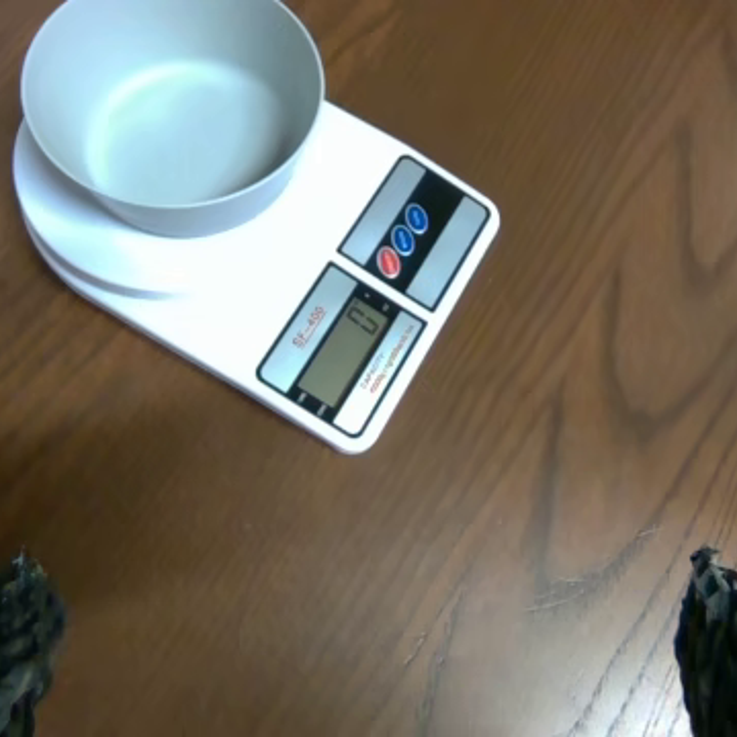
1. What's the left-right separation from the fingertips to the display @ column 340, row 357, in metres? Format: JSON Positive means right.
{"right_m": -0.016}
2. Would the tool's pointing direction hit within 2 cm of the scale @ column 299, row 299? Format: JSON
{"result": false}
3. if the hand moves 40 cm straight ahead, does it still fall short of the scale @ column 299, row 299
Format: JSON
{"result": false}
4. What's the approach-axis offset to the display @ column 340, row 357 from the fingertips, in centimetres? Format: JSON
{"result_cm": 21.0}
